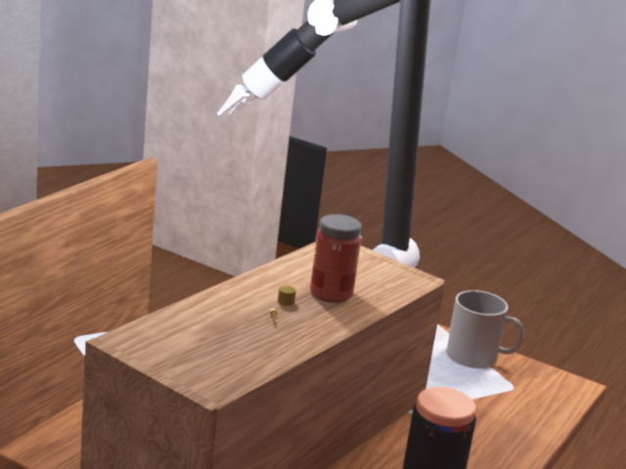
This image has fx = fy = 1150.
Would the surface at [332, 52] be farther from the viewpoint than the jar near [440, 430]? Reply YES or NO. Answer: YES
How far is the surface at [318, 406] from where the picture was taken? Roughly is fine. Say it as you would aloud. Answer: Five feet
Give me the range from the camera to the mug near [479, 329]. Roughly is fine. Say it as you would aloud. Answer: Six feet
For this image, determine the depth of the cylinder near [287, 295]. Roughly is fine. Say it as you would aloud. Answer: Five feet
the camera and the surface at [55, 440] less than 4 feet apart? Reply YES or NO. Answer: NO
